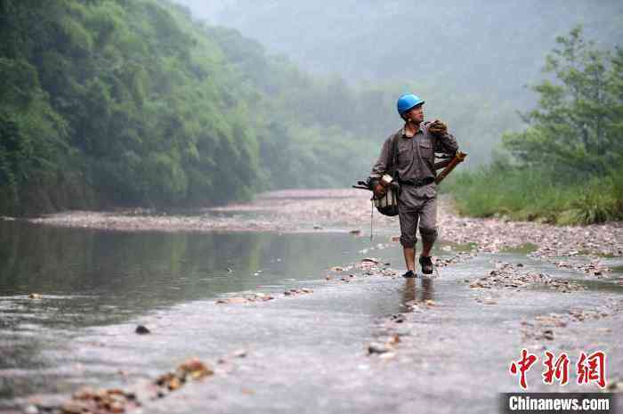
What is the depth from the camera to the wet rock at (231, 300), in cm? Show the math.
Edge pixels: (216, 301), (250, 299)
True size parallel to the image plane ≈ 31.7 cm
Size in pixels = √((250 − 216)² + (301 − 299)²) = 34 px
Focal length ≈ 1710 px
Distance = focal length × true size ÷ size in pixels = 1710 × 31.7 ÷ 34 = 1594.3 cm
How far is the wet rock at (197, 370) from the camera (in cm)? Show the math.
Edge pixels: (177, 369), (212, 369)
True size parallel to the image plane ≈ 20.2 cm
Size in pixels = 212 − 177 = 35 px
Distance = focal length × true size ÷ size in pixels = 1710 × 20.2 ÷ 35 = 986.9 cm
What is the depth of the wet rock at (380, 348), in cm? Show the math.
Edge pixels: (366, 350), (390, 350)
True size parallel to the image plane ≈ 15.5 cm
Size in pixels = 390 − 366 = 24 px
Distance = focal length × true size ÷ size in pixels = 1710 × 15.5 ÷ 24 = 1104.4 cm
